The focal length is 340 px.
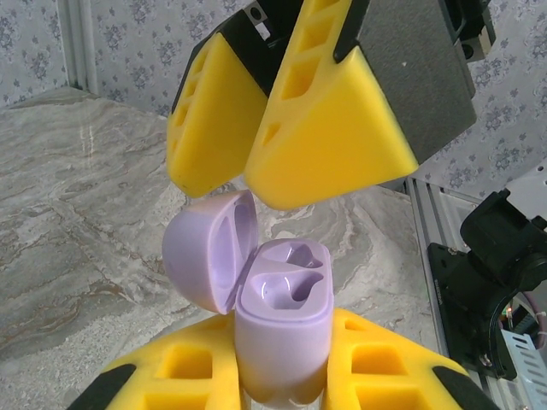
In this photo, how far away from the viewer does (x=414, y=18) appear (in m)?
0.077

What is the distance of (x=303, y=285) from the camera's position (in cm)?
7.7

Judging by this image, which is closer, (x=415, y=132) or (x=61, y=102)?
(x=415, y=132)

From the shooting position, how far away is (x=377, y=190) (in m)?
0.621

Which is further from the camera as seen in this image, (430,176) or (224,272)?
(430,176)

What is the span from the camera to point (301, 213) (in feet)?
1.676

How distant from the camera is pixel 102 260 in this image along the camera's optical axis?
14.11 inches

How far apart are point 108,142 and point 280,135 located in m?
0.544

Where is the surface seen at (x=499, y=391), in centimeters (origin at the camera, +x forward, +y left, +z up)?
(34.6, -23.1, -19.4)

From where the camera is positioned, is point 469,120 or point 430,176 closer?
point 469,120

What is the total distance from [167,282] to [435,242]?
41.2 cm

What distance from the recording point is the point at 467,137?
632mm

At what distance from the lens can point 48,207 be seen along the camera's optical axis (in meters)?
0.399

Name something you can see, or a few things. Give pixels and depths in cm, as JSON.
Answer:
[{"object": "pale purple charging case", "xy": [282, 333], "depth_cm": 6.0}]

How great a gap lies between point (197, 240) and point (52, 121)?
0.620m

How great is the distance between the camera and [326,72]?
7.3cm

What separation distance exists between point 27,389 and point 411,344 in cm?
30.5

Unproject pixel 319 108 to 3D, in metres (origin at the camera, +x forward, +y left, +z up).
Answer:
(0.073, -0.009, 0.021)
